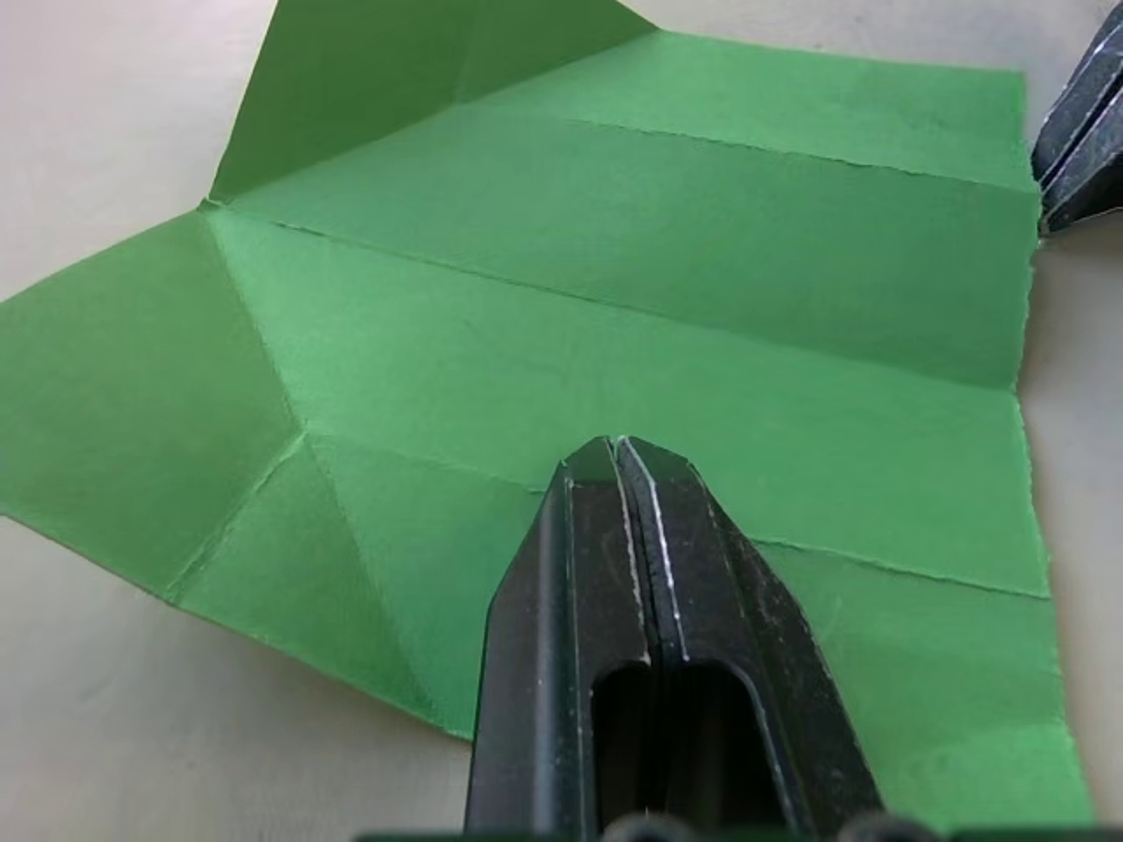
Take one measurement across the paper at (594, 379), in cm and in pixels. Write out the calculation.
Physical size ≈ 15.0 cm
Edge pixels: (48, 280), (1027, 459)
Apparent size = sqrt((1027 - 48)^2 + (459 - 280)^2) = 995 px
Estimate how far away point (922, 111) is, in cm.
14.1
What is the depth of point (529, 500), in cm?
9.7
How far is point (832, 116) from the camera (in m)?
0.139
